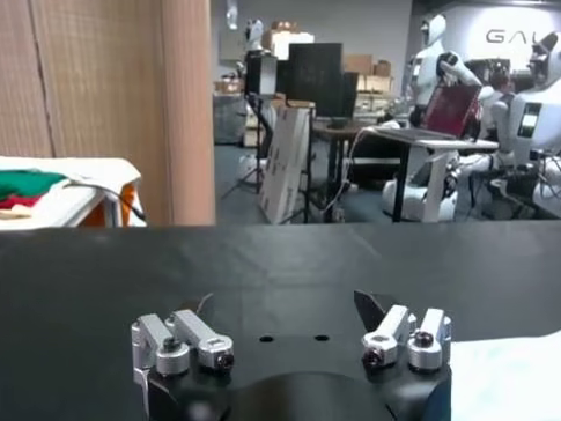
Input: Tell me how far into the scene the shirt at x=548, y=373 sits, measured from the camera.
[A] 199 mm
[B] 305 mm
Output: [B]
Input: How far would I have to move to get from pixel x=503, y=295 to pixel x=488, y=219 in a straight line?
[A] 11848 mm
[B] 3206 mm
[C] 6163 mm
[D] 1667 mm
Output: [B]
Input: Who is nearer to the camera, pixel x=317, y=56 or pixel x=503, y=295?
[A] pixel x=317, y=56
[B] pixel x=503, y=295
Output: [B]
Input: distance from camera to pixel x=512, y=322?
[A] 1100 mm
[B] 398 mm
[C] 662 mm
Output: [B]
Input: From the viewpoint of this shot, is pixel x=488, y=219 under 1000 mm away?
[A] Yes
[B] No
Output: [B]
